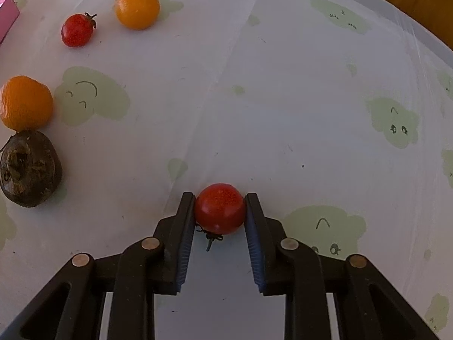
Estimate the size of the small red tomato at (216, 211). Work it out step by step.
Actual span: about 2.6 cm
Edges: (198, 225), (241, 194)
Apparent span = sqrt((241 - 198)^2 + (225 - 194)^2) = 53 px
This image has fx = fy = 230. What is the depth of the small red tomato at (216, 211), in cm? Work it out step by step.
Depth = focal length * actual span / apparent span = 230 * 2.6 / 53 = 11.3 cm
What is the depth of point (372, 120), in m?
0.149
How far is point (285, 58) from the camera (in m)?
0.160
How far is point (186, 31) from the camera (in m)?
0.162
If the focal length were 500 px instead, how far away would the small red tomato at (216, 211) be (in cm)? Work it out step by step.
Depth = focal length * actual span / apparent span = 500 * 2.6 / 53 = 24.5 cm
